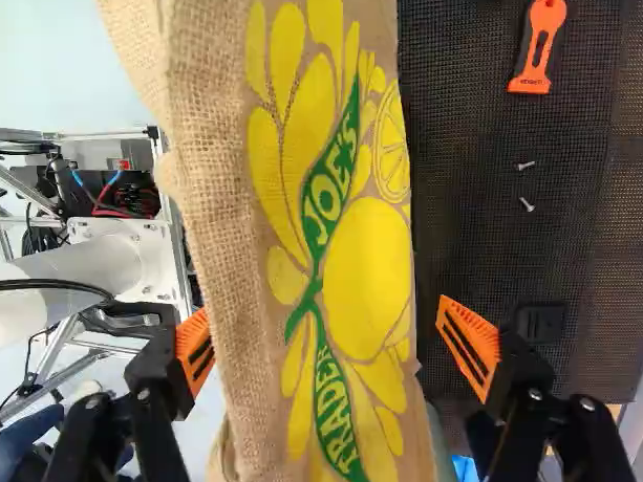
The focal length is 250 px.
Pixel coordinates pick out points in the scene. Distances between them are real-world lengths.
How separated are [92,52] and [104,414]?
5.018 ft

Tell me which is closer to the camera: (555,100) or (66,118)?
(555,100)

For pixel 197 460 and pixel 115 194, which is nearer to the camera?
pixel 115 194

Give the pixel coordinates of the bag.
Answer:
[237,194]

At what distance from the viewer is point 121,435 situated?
0.108m

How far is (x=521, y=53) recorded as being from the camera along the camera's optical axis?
29.5 cm

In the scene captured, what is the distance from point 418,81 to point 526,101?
14.1cm

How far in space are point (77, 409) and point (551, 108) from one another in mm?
502

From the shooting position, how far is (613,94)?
0.281 metres

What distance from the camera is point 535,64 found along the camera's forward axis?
0.962 ft

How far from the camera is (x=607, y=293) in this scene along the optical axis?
13.00 inches

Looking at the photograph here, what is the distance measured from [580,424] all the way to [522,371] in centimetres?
2.6

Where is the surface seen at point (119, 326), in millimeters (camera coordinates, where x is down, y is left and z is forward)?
(221, 519, 661)

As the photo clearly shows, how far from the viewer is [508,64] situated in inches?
11.88

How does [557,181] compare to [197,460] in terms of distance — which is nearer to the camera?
[557,181]

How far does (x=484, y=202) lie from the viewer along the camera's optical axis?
34.3cm

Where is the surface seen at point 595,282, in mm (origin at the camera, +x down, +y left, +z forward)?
(61, -402, 331)

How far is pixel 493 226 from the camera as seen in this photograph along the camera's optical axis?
34.6 cm
